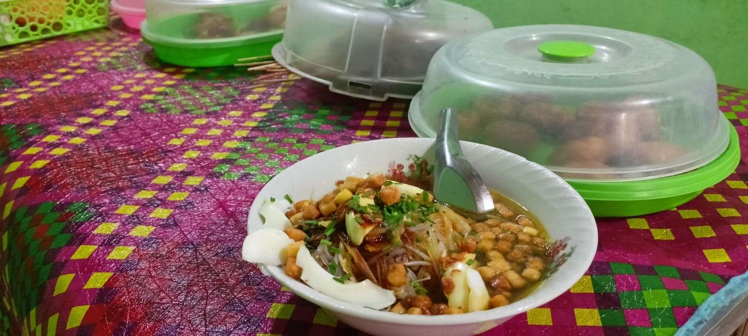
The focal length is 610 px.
the sliced boiled egg at (342, 289) long side (cm):
5
estimated 3D distance, the green plastic tray base at (658, 188) to the wooden skewer at (270, 82) (cm):
45
camera proximity the plastic container with lid at (586, 110) vs the wooden skewer at (270, 82):
plastic container with lid
the plastic container with lid at (586, 110) end-to-end length (cm):
24
camera depth of the sliced boiled egg at (342, 289) (cm):
32
the green plastic tray base at (658, 188) depth estimate (cm):
43
